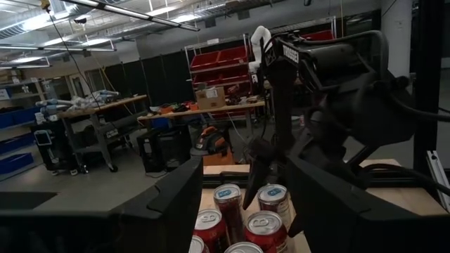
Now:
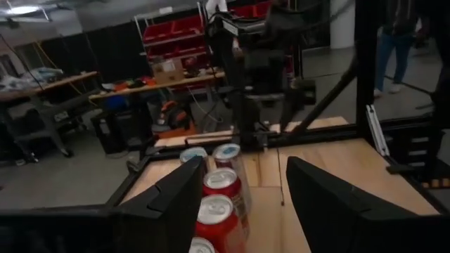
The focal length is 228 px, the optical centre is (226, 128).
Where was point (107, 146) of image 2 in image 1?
[148, 165]
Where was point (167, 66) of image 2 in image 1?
[210, 92]
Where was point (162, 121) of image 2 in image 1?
[201, 146]
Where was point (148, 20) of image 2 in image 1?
[196, 50]
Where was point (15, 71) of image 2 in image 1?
[82, 92]
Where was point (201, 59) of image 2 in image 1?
[243, 87]
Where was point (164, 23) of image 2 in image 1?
[211, 53]
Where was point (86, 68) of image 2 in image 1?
[138, 91]
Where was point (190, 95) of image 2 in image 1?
[230, 121]
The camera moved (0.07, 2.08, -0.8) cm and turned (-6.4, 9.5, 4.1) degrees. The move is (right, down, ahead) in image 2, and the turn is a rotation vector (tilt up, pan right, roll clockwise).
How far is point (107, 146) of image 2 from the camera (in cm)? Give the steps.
Match in image 1: (148, 165)
Lens distortion: small
With the camera's turn undone = (148, 165) rotated by (6.4, -9.5, -4.1) degrees = (106, 148)
Shift in y = 148 − 146 = 2 px, too small to triangulate
Depth ≈ 310.1 cm
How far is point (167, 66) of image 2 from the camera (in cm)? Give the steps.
Match in image 1: (210, 92)
Lens distortion: small
With the camera's turn undone = (210, 92) rotated by (6.4, -9.5, -4.1) degrees = (167, 67)
Shift in y = 67 − 66 = 1 px, too small to triangulate
Depth ≈ 284.0 cm
